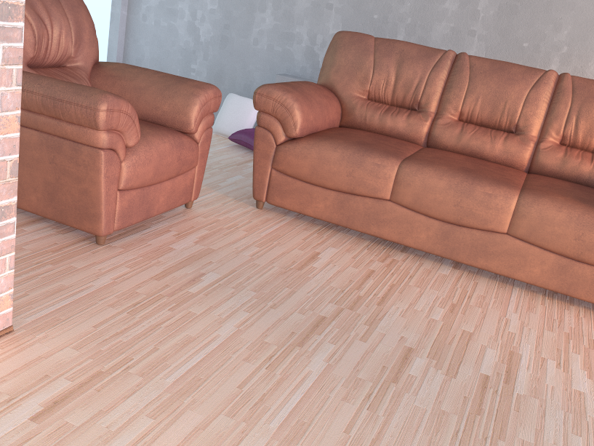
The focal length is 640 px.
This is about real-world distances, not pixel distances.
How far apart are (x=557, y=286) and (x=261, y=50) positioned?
306 centimetres

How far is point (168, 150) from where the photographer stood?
281cm

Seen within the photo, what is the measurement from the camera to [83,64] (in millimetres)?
3095

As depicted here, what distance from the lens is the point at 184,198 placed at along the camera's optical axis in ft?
10.2

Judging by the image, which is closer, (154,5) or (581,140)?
(581,140)

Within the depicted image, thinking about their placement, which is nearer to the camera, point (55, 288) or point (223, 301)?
point (55, 288)

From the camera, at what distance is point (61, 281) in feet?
7.37

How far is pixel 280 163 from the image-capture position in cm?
330

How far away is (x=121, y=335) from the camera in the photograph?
6.52 feet

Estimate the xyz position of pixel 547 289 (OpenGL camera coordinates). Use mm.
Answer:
(1194, -320, -3114)

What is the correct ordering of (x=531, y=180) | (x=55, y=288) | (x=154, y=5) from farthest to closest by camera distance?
(x=154, y=5) > (x=531, y=180) > (x=55, y=288)

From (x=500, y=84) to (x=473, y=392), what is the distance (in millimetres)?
2019

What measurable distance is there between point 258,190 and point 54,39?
1.22m

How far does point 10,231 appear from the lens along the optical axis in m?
1.77

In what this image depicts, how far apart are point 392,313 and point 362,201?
32.1 inches

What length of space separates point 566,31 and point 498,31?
1.39ft

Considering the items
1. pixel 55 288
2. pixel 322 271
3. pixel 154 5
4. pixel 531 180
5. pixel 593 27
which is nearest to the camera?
pixel 55 288

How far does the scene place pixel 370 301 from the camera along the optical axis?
2.59 meters

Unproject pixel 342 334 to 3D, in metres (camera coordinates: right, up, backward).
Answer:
(0.16, -0.39, -2.28)

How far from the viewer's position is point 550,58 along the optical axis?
14.2 ft

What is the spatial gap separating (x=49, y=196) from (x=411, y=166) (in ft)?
5.37

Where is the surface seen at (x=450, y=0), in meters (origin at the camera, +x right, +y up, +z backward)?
(1.05, 1.52, -4.48)
